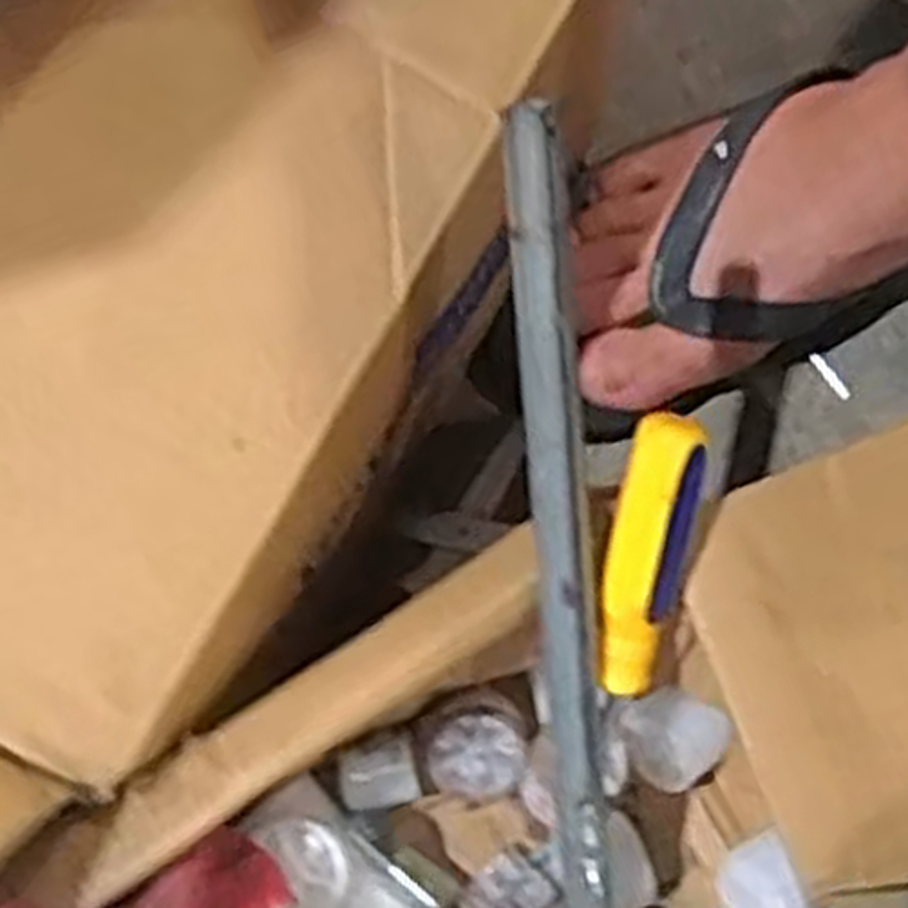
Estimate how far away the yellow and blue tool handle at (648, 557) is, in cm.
41.4
